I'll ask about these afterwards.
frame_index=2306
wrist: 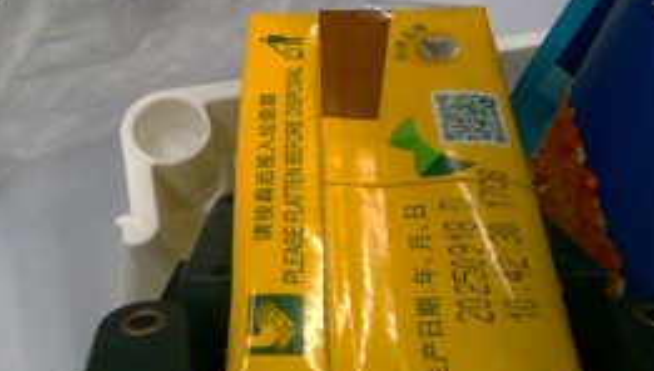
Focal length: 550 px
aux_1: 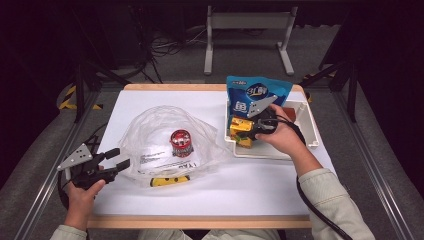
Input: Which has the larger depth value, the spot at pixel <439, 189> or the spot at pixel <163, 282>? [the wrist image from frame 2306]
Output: the spot at pixel <163, 282>
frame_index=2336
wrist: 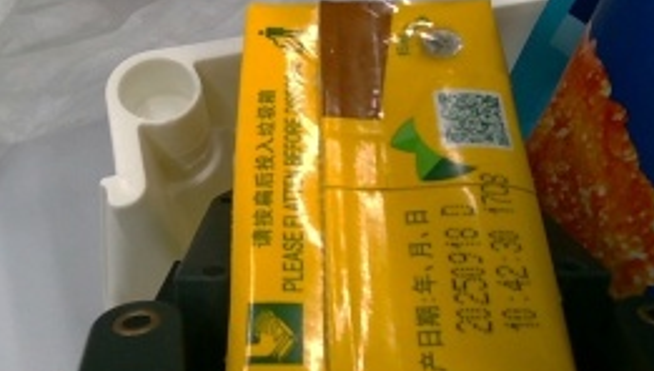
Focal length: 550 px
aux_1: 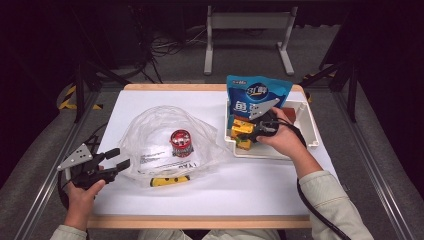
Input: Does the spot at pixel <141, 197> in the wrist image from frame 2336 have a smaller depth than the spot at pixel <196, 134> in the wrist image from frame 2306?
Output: yes
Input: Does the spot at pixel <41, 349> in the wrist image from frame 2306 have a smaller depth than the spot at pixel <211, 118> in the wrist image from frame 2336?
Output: no
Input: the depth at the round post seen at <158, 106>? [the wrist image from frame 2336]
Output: 11 centimetres
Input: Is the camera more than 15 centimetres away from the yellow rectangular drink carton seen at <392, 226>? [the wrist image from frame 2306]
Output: no
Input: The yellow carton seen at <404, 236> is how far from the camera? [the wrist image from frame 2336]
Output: 7 centimetres
